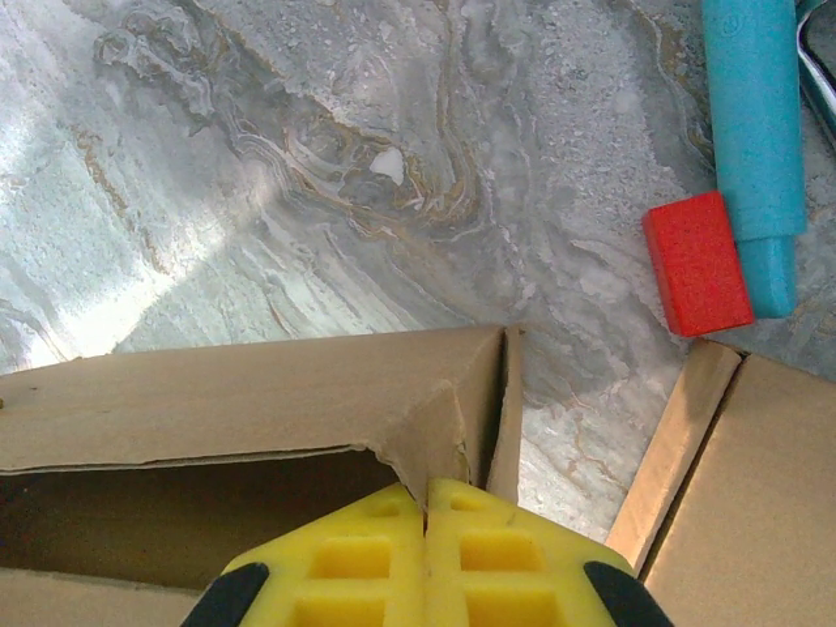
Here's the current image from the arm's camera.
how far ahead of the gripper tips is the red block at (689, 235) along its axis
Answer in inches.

5.8 in

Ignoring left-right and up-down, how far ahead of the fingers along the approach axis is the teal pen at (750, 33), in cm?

17.1 cm

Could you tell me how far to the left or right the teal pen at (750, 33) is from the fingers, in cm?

right by 13.8 cm

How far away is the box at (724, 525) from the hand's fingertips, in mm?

168 mm

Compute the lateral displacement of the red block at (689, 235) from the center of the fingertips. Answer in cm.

right by 11.8 cm

